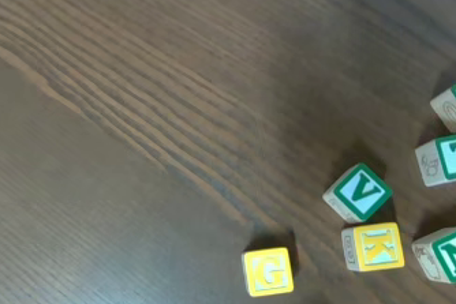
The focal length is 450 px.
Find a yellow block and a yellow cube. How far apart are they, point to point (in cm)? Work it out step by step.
Yellow block: pixel (378, 252), depth ≈ 29.7 cm
Yellow cube: pixel (266, 263), depth ≈ 30.2 cm
Gap in the image plane ≈ 7.5 cm
Depth gap = 30.2 − 29.7 = 0.5 cm
Total distance = √(gap in the image plane² + depth gap²) = √(7.5² + 0.5²) = 7.5 cm
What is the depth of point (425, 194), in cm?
32.9
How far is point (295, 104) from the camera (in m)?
0.348
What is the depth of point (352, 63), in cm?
34.8
